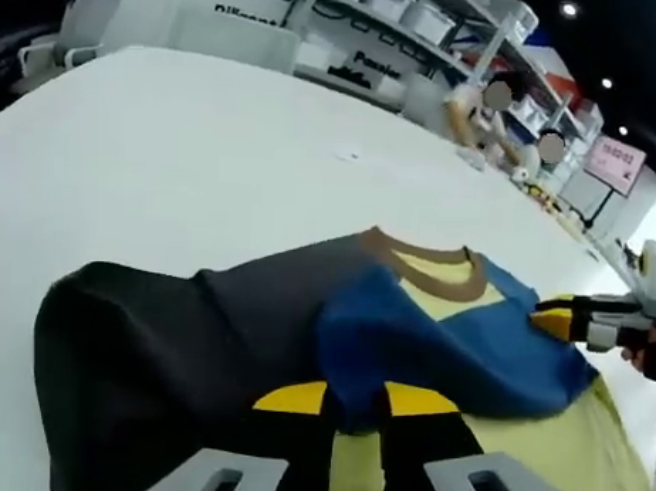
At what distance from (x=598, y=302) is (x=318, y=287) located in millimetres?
282

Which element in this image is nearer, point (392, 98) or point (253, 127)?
point (253, 127)

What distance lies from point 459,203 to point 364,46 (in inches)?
96.61

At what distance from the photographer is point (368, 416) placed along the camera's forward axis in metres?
0.11

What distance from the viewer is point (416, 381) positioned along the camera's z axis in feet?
0.41

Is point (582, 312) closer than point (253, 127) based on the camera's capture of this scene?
Yes

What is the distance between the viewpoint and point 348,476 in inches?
3.63

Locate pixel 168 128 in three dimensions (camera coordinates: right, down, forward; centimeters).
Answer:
(-16.1, -11.6, 25.4)

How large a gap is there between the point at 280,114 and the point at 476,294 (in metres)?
0.36

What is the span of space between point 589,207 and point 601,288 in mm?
1709

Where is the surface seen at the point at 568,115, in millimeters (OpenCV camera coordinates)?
(2921, -1654, 2570)

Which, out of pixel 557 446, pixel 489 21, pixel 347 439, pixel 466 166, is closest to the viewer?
pixel 347 439

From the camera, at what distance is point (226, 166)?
0.786 ft

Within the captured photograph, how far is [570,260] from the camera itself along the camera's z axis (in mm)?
588

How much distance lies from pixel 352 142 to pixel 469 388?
391 mm

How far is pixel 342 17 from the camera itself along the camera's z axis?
6.510ft

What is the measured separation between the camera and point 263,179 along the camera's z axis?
0.25 meters

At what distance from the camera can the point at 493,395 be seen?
0.13 meters

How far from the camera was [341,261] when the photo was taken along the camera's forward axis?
196 millimetres

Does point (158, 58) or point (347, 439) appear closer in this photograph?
point (347, 439)

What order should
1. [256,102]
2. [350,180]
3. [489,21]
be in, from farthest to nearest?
[489,21], [256,102], [350,180]

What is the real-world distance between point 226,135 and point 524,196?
1.15 m

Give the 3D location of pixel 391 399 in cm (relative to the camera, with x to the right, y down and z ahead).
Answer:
(2.0, 5.1, 9.0)
